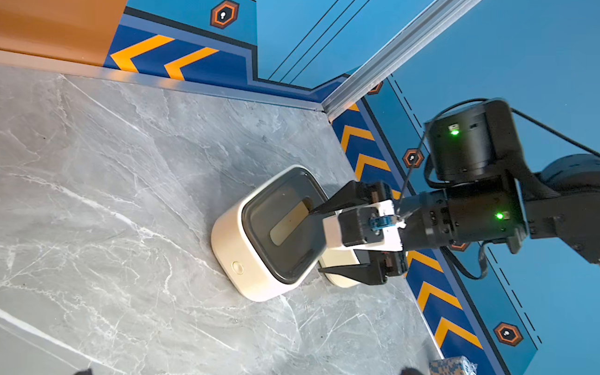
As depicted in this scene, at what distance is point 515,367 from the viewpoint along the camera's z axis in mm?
696

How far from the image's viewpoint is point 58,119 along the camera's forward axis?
1.028ft

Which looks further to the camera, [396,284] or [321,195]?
[396,284]

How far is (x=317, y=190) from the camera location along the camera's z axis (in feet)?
1.63

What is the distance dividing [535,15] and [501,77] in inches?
3.90

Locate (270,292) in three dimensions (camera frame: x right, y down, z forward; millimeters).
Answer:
(-37, 117, 362)

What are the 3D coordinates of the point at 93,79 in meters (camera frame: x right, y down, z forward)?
(-0.263, -0.129, 0.369)

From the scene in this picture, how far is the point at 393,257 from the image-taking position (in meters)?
0.36

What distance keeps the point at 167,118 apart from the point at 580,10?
68.8 cm

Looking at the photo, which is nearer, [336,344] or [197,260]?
[197,260]

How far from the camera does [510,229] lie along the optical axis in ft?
1.11

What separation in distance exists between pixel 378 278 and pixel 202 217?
0.23 m

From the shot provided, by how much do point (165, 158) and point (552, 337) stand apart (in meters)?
0.76

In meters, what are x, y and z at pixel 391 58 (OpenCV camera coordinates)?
(0.198, -0.272, 0.779)

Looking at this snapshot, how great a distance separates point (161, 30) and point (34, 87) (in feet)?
0.57

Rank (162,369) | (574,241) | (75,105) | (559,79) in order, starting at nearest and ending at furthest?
(162,369) < (574,241) < (75,105) < (559,79)

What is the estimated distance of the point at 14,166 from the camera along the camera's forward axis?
261mm

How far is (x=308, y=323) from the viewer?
1.487ft

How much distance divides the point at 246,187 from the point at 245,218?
0.14m

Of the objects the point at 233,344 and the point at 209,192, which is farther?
the point at 209,192

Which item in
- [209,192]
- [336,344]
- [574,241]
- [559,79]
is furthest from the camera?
[559,79]

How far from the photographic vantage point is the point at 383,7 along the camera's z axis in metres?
0.64

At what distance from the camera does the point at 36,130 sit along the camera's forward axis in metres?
0.29
